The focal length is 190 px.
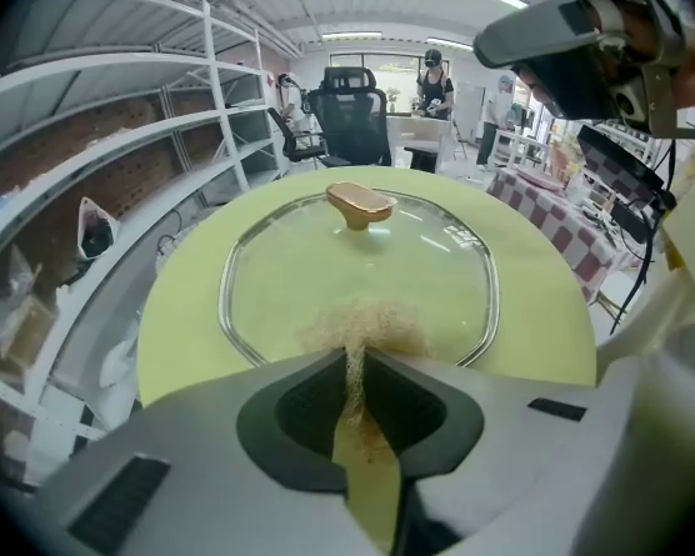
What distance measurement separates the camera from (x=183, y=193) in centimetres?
88.0

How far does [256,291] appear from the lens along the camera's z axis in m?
0.184

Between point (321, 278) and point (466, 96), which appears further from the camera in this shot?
point (466, 96)

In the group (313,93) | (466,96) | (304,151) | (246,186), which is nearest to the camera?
(313,93)

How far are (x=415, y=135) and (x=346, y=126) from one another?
2.808 ft

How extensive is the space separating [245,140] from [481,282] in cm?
299.4

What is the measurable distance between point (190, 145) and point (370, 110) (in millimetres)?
1861

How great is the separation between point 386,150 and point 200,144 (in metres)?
2.030

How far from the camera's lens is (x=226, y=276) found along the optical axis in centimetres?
18.5

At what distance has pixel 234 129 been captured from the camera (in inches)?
73.00

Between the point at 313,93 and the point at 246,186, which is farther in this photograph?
the point at 246,186

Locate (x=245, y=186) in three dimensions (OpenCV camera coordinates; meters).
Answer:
(-0.962, -0.835, 1.527)

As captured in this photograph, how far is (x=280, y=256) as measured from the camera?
0.216m

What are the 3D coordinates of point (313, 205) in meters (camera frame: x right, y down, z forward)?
(-0.057, -0.119, 0.294)

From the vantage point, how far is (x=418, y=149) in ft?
3.119

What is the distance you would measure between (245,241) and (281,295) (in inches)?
4.27

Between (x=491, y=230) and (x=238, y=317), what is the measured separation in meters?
0.338

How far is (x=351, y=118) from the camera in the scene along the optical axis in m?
0.923

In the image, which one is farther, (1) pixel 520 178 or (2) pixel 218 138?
(2) pixel 218 138

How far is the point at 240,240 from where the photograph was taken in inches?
8.84

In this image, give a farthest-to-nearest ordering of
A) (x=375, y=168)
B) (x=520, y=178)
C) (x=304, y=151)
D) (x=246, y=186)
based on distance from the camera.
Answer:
(x=304, y=151) → (x=246, y=186) → (x=520, y=178) → (x=375, y=168)

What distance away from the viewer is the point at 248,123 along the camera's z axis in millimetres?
1823

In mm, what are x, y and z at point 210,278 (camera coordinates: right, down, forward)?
(-165, 3, 202)
